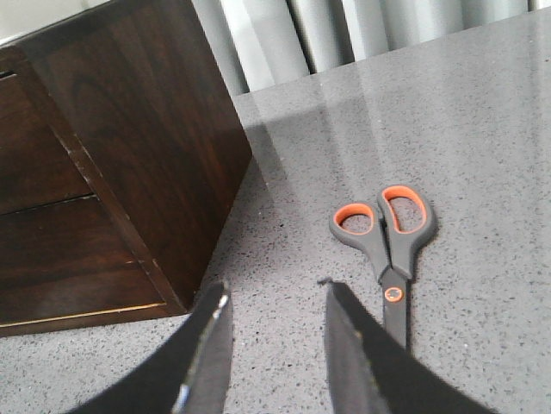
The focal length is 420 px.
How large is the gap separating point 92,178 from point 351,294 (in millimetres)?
199

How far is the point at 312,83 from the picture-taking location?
2.181 ft

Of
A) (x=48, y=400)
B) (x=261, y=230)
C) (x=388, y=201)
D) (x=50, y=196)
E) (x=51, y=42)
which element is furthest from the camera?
(x=261, y=230)

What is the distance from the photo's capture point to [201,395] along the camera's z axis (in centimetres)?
7.3

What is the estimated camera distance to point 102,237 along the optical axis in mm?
276

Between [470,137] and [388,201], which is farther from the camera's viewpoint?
[470,137]

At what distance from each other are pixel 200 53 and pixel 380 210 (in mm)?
216

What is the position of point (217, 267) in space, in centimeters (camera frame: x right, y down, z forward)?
(-5.2, 5.9, 35.5)

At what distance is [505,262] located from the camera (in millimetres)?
263

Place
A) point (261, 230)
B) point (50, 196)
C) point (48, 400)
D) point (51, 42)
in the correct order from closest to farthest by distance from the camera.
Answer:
point (51, 42) → point (50, 196) → point (48, 400) → point (261, 230)

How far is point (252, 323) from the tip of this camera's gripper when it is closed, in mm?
184

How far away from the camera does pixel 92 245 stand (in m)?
0.281

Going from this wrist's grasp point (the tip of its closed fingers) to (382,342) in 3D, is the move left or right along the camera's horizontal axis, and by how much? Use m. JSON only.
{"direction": "right", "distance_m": 0.020}

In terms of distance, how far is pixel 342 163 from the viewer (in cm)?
43.1

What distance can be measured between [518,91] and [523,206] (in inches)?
7.33

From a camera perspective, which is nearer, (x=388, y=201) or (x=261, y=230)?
(x=388, y=201)

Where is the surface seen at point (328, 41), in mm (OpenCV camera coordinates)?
(79, -247, 671)

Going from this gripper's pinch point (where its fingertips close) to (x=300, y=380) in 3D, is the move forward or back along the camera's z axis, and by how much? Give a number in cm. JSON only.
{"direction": "forward", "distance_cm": 12.7}

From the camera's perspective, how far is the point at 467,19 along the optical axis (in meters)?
0.636

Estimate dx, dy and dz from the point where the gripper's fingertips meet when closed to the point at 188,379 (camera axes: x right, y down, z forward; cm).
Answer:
(-1.6, -0.2, -4.7)

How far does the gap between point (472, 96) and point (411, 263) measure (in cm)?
26.0

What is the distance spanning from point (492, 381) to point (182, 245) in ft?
0.721

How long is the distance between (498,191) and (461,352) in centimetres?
14.5

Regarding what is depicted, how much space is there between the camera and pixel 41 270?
307 millimetres

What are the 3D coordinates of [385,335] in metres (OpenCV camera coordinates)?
(0.022, 0.028, 0.086)

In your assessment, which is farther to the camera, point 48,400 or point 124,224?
point 48,400

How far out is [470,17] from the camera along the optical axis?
63.4 cm
